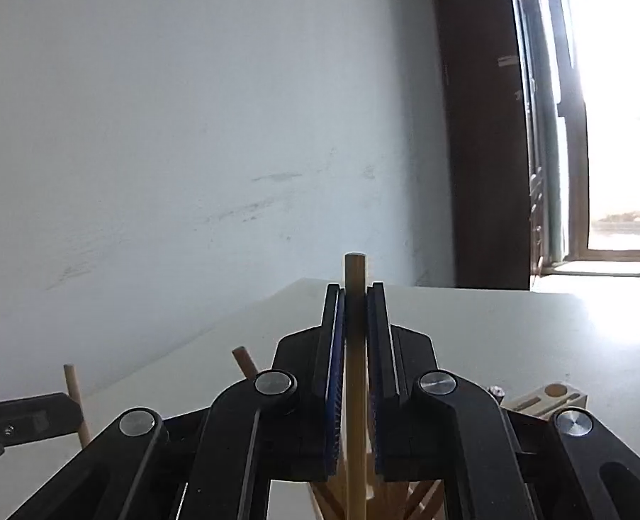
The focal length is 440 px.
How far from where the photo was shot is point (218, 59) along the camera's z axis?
0.962 m

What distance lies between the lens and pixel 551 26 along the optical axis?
2572mm

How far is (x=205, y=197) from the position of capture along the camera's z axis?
0.990 metres

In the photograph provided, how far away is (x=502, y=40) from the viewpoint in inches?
75.25

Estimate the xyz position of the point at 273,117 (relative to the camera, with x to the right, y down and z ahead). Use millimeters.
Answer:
(-134, -387, 1152)

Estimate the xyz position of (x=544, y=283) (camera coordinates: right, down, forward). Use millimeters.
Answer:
(1531, 198, 2718)

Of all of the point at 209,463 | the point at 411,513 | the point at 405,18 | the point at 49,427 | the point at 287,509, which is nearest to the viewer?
the point at 209,463

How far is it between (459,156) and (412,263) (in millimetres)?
744

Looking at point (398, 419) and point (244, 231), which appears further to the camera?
point (244, 231)

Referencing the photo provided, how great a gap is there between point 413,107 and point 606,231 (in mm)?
2101

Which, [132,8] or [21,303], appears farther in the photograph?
[132,8]

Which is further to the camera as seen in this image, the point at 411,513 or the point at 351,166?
the point at 351,166

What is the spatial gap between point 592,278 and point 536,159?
105.1 cm

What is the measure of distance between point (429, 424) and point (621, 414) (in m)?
0.534

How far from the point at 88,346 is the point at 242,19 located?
86.9 centimetres

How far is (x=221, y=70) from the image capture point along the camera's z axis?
97.8 centimetres

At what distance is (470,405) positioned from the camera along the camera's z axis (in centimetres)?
7.9

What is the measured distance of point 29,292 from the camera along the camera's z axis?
655mm

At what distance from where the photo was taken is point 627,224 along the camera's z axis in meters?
2.730

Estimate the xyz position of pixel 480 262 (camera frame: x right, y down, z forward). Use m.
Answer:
(0.920, 0.029, 2.392)

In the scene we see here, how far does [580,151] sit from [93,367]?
3250mm

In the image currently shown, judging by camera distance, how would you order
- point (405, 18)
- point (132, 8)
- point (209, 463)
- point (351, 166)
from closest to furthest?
point (209, 463)
point (132, 8)
point (351, 166)
point (405, 18)

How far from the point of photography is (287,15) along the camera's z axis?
1.139 metres
